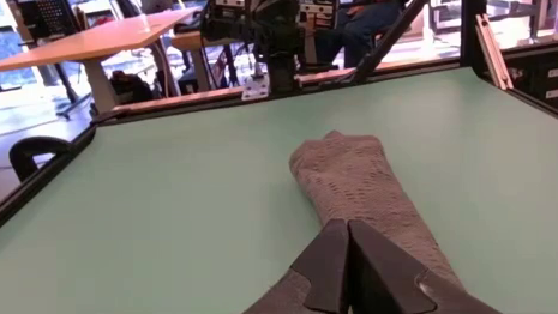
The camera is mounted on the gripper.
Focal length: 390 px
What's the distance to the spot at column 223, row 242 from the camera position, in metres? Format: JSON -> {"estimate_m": 0.391}
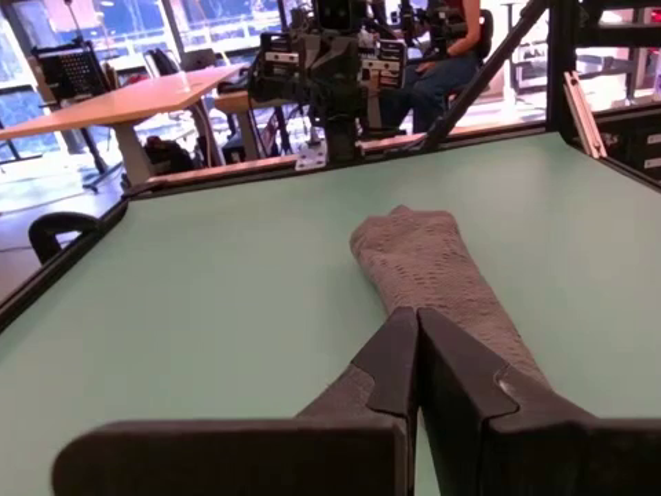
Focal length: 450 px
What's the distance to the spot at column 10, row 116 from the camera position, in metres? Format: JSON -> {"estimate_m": 4.049}
